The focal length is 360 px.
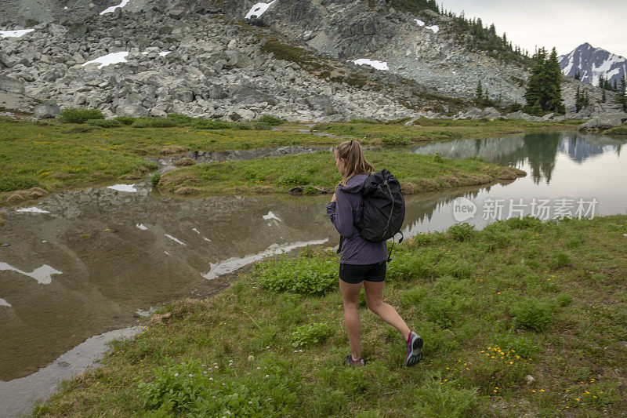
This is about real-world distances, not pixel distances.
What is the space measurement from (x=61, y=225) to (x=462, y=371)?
17598mm

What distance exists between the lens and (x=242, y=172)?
81.3 ft

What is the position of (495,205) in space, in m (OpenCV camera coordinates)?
(8.82, -0.15, 17.23)

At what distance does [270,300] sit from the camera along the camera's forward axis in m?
8.25

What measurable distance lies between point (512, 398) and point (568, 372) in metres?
0.97

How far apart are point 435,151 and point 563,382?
34.8m

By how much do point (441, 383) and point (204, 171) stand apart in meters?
22.4

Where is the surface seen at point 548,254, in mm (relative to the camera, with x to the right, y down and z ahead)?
(5830, 1129, 8844)

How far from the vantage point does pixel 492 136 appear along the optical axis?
53125 mm

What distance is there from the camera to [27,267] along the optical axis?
37.9 feet

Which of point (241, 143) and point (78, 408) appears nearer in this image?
point (78, 408)

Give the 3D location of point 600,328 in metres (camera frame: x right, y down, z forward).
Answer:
(4.33, 1.81, 5.37)

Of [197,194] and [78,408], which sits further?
[197,194]

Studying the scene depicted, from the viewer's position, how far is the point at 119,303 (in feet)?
29.8

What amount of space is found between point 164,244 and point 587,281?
12840 mm

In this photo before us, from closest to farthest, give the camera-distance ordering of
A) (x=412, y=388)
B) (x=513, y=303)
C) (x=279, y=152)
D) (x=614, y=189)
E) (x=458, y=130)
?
(x=412, y=388)
(x=513, y=303)
(x=614, y=189)
(x=279, y=152)
(x=458, y=130)

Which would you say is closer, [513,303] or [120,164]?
[513,303]

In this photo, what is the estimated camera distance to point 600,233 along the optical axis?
1011 cm

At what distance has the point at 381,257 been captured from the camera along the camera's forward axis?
4.79m

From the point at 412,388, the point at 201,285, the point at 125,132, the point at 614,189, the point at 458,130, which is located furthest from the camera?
the point at 458,130

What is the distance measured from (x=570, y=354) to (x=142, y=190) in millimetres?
23489

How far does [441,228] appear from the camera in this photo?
14.0 meters

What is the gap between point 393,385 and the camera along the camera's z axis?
15.7 ft
